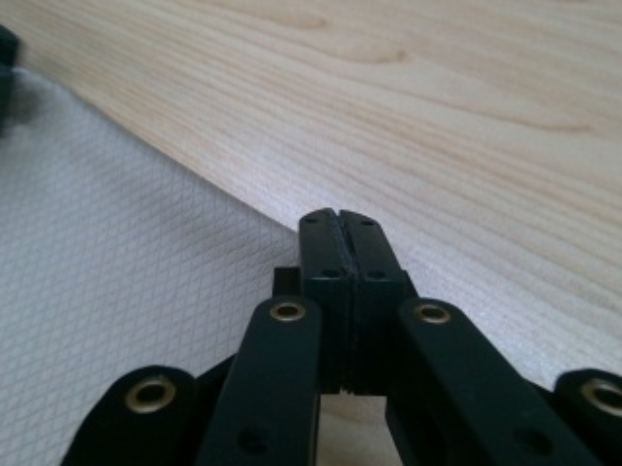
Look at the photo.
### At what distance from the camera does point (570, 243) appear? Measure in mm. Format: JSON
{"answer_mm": 120}

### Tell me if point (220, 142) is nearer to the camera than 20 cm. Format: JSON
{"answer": true}

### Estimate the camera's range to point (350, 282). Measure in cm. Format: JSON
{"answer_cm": 7.6}

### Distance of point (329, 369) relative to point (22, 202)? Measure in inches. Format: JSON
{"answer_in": 4.5}

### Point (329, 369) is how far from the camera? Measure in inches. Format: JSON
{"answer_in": 3.0}

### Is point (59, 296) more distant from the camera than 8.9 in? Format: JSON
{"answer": false}

